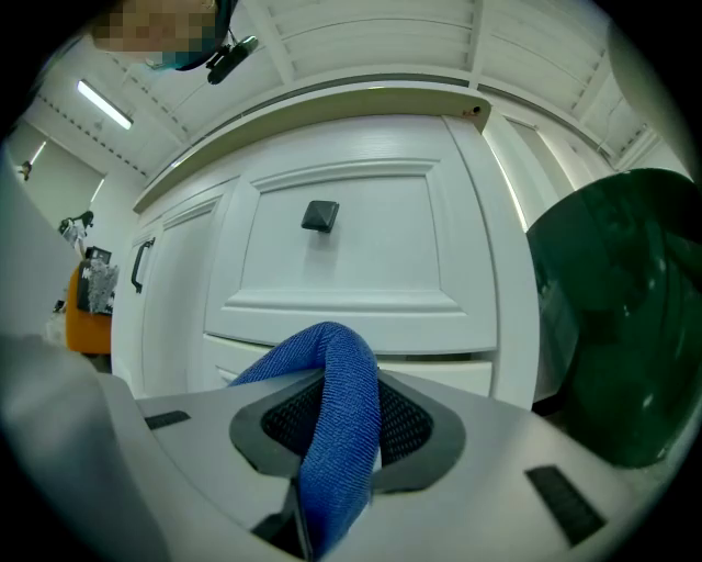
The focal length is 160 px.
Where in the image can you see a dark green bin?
(614, 328)

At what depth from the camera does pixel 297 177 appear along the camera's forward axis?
0.160m

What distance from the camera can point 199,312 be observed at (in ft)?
0.500

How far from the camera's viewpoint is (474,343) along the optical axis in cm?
10.2

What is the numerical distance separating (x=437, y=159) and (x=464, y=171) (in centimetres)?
3.2

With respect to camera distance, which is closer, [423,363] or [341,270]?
[423,363]

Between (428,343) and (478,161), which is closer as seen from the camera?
(428,343)

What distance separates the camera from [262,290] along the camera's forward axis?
0.142 metres

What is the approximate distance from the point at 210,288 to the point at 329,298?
142 mm

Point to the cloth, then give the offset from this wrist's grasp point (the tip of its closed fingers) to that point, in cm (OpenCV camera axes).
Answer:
(336, 423), offset (0.0, 1.4, -4.0)

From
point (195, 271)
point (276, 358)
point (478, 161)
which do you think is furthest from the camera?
point (195, 271)

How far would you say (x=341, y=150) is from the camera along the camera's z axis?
0.160m

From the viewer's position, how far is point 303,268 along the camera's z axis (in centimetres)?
14.2

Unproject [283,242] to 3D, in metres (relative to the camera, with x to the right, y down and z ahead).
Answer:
(-0.064, -0.042, 0.151)

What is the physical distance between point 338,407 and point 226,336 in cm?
13.3

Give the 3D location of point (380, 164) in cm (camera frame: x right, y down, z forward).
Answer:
(3.1, -12.5, 14.6)

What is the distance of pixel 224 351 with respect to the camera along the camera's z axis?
5.22 inches

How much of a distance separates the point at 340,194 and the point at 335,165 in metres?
0.040

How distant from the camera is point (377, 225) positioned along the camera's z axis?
5.46 inches
